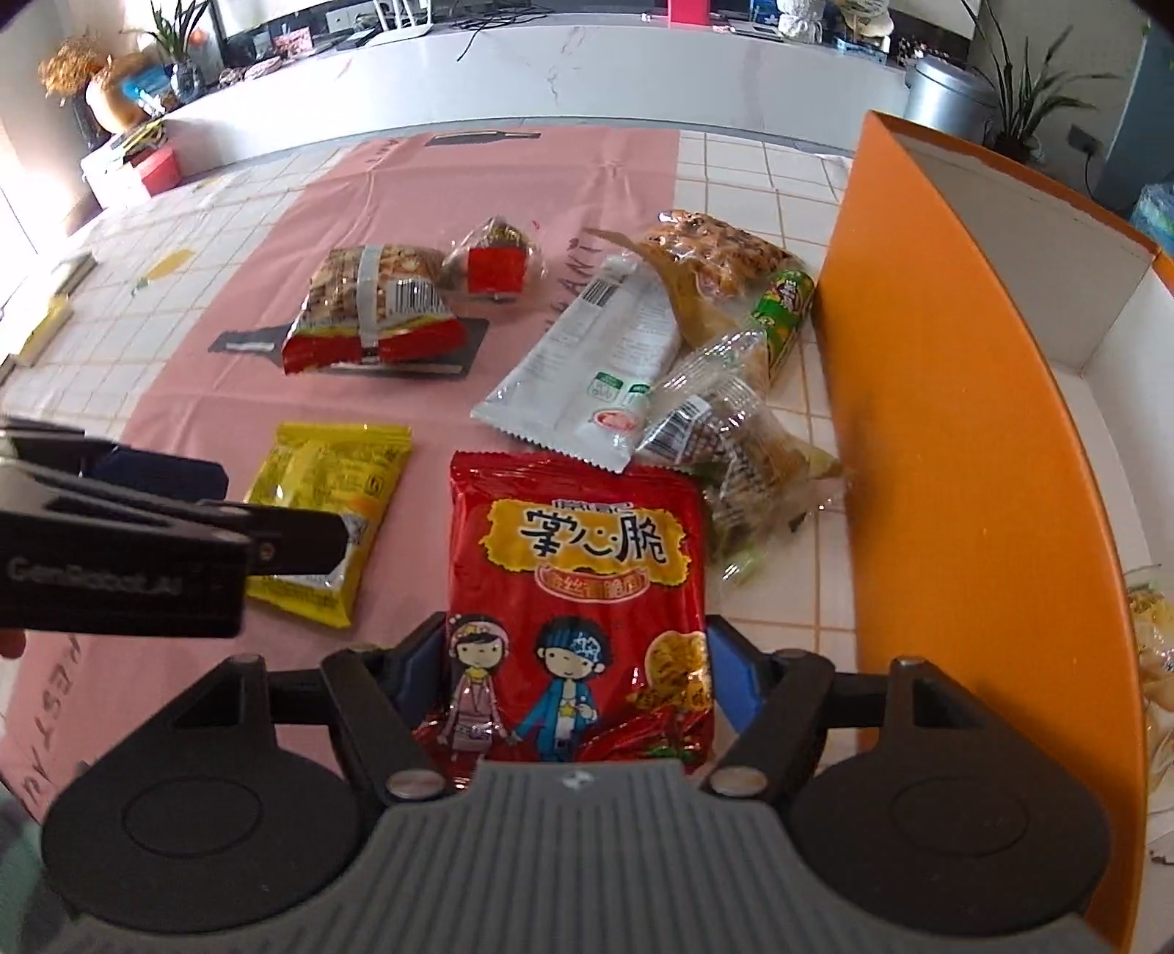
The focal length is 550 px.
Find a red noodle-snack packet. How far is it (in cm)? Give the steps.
Location: (579, 609)
Opposite edges: (447, 614), (704, 614)
Size in pixels = 704 - 447 = 257 px
Real size ≈ 6.5 cm
Depth = focal length × real size / size in pixels = 550 × 6.5 / 257 = 13.9 cm
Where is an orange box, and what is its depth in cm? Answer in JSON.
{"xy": [954, 410], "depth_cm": 12.4}
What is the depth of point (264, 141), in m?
1.389
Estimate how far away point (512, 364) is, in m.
0.247
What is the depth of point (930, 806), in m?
0.046
